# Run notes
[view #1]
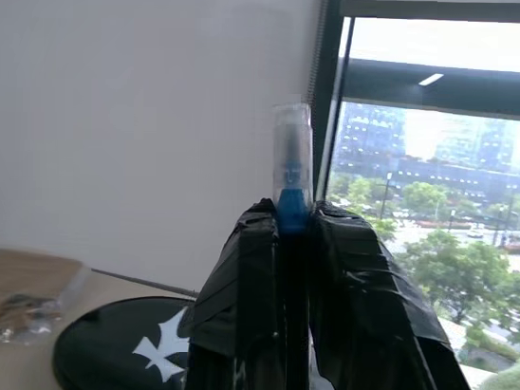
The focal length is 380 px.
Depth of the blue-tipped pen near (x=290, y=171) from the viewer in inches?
3.5 in
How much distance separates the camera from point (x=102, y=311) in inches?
17.0 in
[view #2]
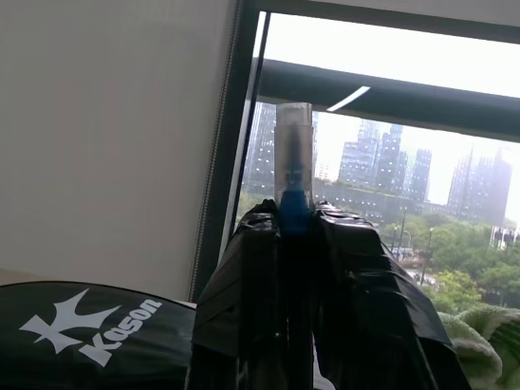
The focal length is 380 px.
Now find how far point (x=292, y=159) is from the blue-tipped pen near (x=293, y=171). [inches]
0.1 in
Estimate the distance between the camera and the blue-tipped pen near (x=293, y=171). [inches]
3.5 in
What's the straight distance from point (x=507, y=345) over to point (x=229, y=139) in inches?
21.4 in
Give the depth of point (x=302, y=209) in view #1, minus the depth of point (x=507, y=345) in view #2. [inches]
-7.8 in
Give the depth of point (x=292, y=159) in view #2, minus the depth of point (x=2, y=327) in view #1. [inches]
-12.0 in
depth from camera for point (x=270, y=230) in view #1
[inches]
3.0 in
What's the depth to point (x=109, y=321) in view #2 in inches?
13.4 in
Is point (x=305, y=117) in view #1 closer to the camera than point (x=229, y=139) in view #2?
Yes
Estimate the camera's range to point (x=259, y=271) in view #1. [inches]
2.5 in
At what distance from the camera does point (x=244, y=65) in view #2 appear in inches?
26.9 in
